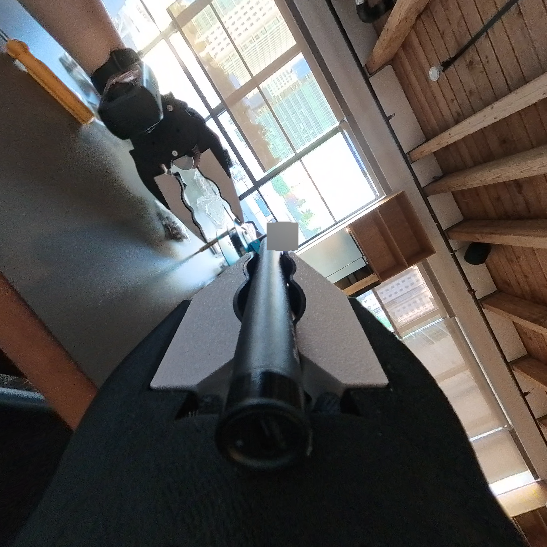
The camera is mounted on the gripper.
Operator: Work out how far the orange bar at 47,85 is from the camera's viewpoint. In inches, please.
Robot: Roughly 8.7 in from the viewpoint.
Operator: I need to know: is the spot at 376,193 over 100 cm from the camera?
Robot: Yes
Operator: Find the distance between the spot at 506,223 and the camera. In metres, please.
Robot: Estimated at 2.559 m.
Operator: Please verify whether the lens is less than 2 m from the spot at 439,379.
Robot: No
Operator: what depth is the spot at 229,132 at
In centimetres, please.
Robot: Depth: 350.6 cm.
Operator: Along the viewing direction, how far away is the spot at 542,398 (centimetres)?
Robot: About 373.3 cm from the camera.
